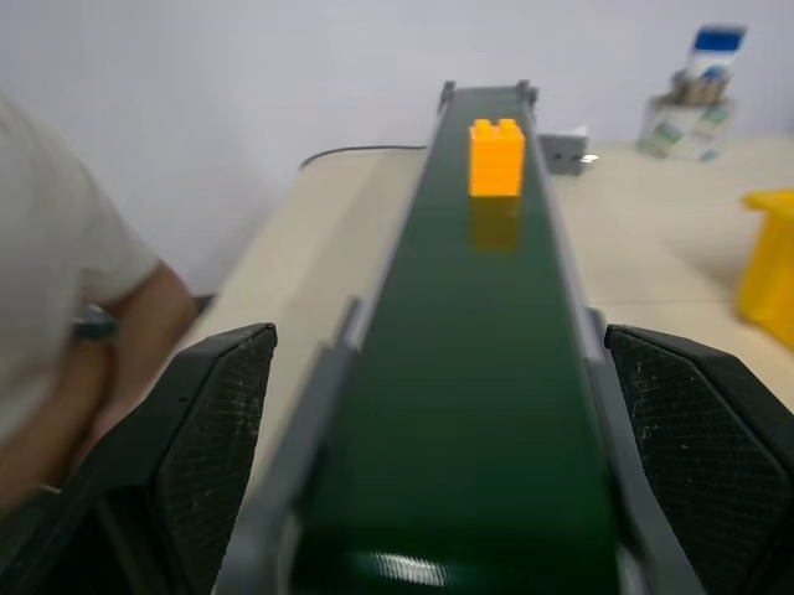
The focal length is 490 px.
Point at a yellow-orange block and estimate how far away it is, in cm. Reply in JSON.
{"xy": [498, 145], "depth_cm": 27.3}
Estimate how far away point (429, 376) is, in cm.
15.6
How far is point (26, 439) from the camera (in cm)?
51.4
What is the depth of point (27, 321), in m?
0.52
